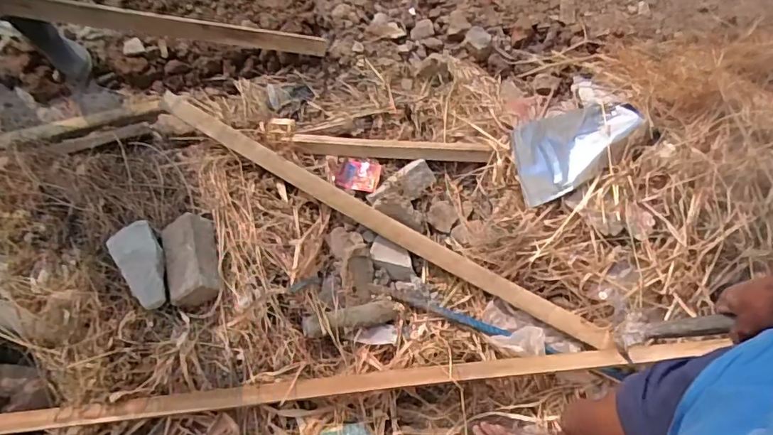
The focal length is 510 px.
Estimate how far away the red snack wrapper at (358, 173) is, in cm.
147.9
